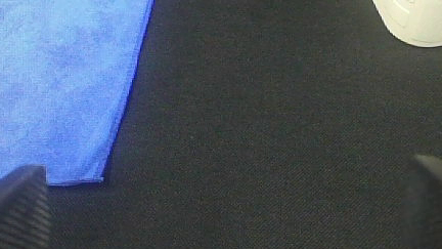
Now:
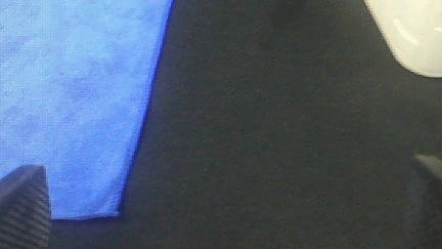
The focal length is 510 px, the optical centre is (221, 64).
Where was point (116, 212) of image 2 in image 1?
[101, 178]
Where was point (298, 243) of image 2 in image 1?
[284, 209]
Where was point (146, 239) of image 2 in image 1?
[132, 205]
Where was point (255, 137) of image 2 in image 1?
[243, 106]
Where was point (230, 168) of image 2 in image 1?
[217, 136]
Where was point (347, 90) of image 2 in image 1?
[337, 60]
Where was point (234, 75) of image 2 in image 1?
[223, 44]
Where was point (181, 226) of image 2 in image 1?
[167, 193]
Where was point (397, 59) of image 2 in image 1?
[388, 29]
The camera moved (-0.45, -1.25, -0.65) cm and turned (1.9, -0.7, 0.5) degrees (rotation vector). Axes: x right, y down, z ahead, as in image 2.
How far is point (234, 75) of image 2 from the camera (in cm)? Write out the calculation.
Same point in image 1: (223, 44)
Lens distortion: small
Without the rotation = (223, 44) rotated by (-1.9, 0.7, -0.5) degrees = (229, 61)
Disparity in y = 61 - 75 = -14 px
Pixels from centre = 61 - 64 = -3 px
Depth = (focal length * move down - pixels from centre * move ahead) / disparity = (510 * (-1.25) - (-3) * (-0.65)) / (-14) = (-637.5 - 1.95) / (-14) = -639.45 / (-14) = 45.7 cm
